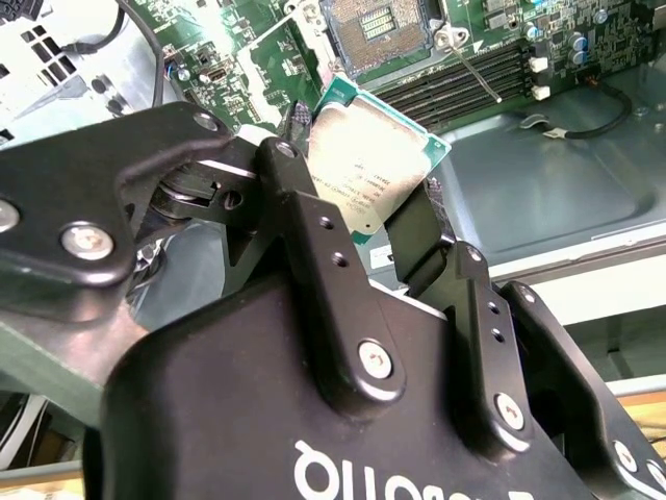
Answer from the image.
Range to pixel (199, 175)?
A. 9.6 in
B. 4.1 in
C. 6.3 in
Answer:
B
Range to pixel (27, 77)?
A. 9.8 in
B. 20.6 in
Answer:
A
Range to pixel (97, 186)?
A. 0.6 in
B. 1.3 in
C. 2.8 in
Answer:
C
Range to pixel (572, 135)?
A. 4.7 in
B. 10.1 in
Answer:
B
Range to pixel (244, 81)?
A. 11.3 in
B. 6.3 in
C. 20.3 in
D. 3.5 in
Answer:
A
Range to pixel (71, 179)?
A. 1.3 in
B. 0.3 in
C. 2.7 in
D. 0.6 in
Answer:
C
